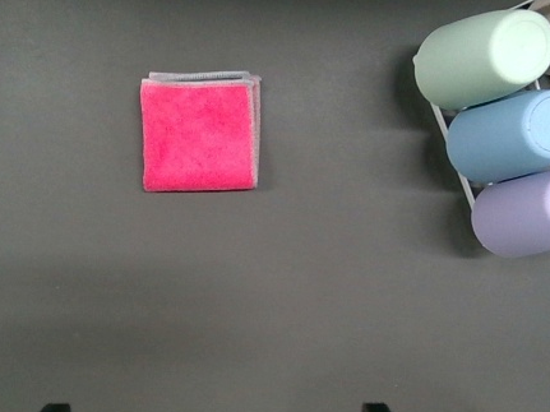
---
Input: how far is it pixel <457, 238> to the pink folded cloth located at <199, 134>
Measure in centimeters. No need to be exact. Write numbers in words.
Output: thirty centimetres
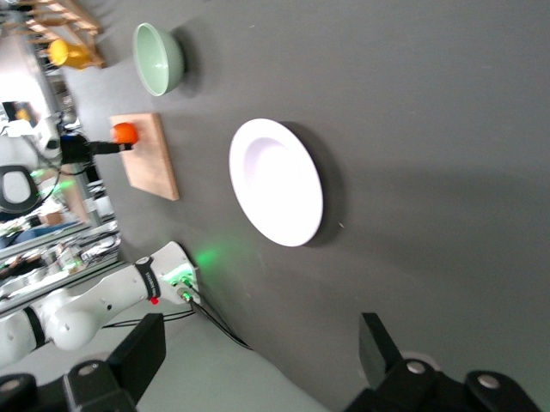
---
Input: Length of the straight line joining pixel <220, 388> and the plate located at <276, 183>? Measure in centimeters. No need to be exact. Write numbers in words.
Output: fifty-seven centimetres
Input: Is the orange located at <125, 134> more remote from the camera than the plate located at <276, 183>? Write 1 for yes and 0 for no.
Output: 1
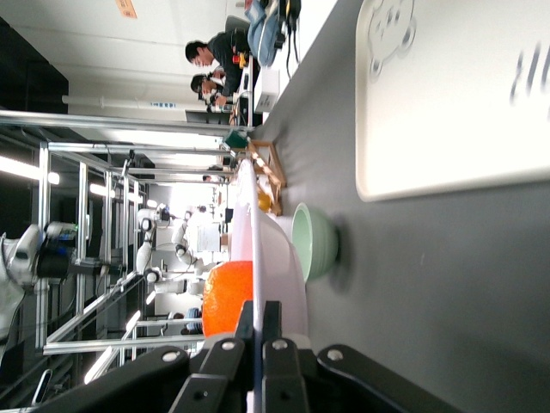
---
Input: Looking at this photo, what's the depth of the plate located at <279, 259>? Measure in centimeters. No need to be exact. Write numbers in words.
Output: eighteen centimetres
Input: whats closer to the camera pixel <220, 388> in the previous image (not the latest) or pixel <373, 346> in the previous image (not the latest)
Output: pixel <373, 346> in the previous image (not the latest)
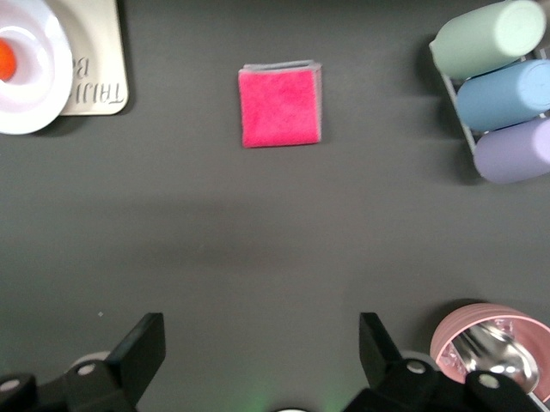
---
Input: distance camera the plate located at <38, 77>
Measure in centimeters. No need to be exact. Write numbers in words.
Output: fifty-three centimetres
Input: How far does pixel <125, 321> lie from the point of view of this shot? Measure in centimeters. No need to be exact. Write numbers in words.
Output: sixty-four centimetres
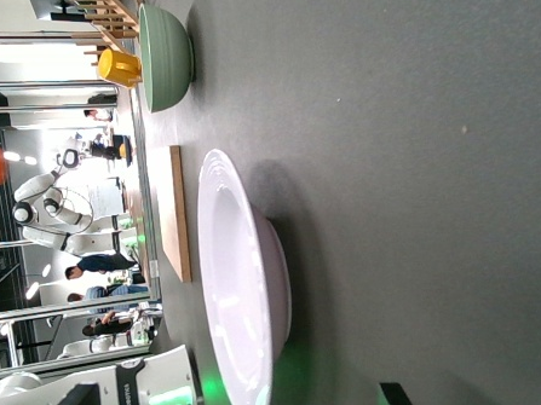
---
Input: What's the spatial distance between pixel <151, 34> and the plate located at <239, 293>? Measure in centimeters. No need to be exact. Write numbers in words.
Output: thirty-three centimetres
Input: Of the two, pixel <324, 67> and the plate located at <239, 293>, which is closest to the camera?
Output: pixel <324, 67>
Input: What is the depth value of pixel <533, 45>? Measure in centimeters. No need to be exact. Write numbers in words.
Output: thirteen centimetres
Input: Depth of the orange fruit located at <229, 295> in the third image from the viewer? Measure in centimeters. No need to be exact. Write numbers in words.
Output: twenty-two centimetres
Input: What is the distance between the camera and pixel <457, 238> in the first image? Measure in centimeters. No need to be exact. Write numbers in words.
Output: fifty-six centimetres
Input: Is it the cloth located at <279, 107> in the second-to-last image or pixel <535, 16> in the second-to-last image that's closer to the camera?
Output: pixel <535, 16> in the second-to-last image
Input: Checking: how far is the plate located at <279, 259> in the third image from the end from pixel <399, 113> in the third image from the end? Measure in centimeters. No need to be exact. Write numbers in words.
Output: twenty-six centimetres
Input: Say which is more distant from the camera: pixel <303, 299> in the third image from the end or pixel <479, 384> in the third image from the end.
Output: pixel <479, 384> in the third image from the end
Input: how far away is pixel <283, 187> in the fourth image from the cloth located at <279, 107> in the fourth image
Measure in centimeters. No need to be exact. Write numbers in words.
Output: thirteen centimetres
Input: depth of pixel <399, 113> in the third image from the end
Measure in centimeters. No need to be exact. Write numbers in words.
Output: thirty-seven centimetres
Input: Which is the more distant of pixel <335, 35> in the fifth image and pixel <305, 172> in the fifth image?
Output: pixel <305, 172> in the fifth image
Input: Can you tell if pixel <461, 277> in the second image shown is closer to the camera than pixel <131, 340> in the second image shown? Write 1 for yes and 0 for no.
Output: 0
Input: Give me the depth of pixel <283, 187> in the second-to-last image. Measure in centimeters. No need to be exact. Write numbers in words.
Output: fifty-five centimetres
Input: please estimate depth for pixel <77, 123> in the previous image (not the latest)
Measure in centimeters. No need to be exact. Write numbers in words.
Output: fifty-four centimetres
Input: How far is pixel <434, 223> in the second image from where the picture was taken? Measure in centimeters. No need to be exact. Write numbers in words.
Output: forty centimetres
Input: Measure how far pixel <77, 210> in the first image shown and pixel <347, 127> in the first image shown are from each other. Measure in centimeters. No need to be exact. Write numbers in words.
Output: thirty-one centimetres
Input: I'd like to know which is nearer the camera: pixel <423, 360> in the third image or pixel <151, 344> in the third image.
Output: pixel <423, 360> in the third image
